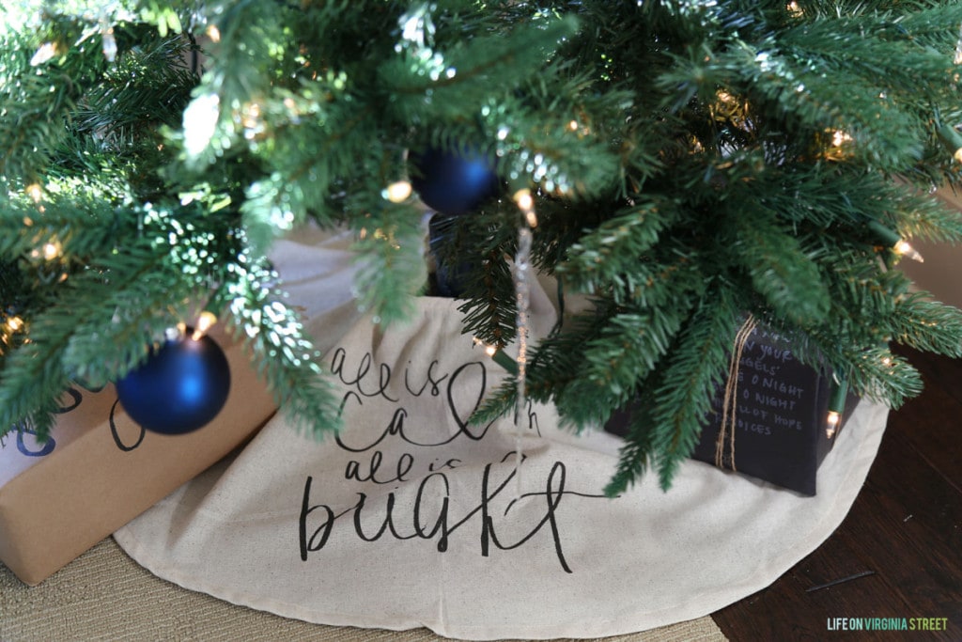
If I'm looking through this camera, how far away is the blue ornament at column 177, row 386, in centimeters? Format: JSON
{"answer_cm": 85.3}
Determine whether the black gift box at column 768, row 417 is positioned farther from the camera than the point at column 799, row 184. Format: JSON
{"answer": true}
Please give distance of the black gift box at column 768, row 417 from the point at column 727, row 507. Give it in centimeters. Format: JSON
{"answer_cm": 10.2}
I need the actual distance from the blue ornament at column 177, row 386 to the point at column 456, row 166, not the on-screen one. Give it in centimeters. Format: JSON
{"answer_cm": 23.5}
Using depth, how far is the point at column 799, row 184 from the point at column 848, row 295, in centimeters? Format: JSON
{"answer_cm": 8.4}
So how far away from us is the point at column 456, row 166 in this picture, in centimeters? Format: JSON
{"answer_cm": 84.2}
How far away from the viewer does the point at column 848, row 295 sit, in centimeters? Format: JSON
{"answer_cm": 88.0}
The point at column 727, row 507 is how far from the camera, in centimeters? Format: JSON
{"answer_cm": 132.7}
